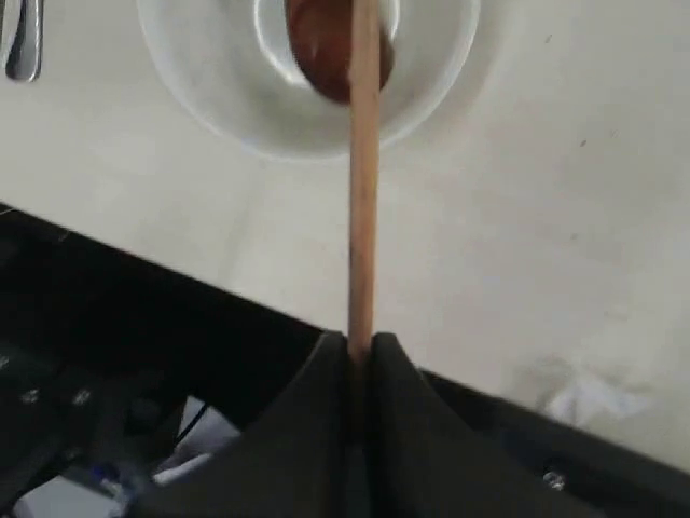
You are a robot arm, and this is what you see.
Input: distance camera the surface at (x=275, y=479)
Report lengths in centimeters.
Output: 6.1
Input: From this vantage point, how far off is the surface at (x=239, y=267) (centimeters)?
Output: 29.1
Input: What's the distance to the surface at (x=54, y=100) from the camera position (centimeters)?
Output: 28.1
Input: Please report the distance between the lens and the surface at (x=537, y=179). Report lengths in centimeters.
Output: 25.0
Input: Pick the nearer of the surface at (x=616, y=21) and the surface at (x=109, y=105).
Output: surface at (x=616, y=21)
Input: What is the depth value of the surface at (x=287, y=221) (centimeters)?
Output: 27.8
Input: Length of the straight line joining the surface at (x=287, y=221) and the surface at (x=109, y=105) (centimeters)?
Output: 10.9
